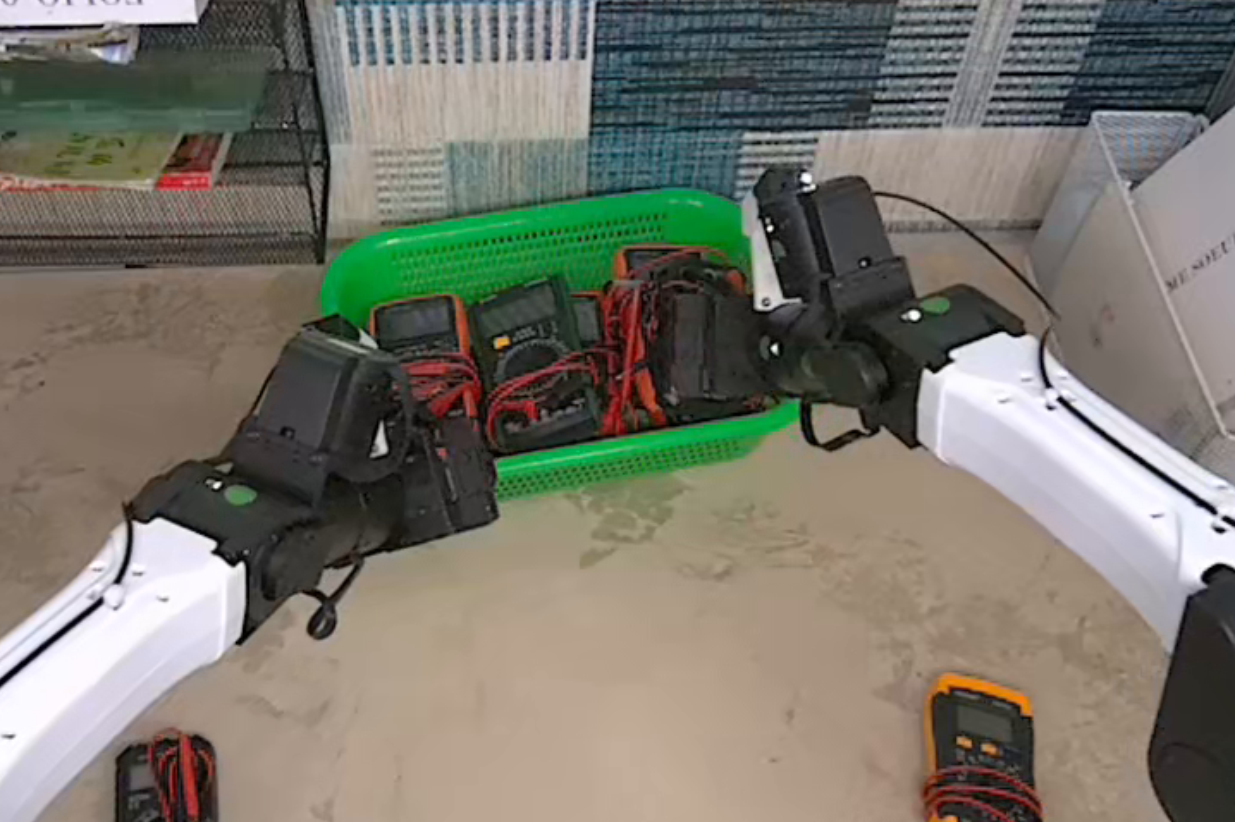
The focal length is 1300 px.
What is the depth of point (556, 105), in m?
1.156
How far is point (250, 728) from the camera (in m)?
0.940
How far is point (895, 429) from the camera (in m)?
0.678
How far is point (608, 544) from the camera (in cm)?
103.2
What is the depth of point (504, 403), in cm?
100.5
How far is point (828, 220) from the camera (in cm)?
71.3
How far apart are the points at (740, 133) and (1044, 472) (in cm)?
65.2
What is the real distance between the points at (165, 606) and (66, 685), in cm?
6.0
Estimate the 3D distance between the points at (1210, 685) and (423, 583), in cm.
60.7
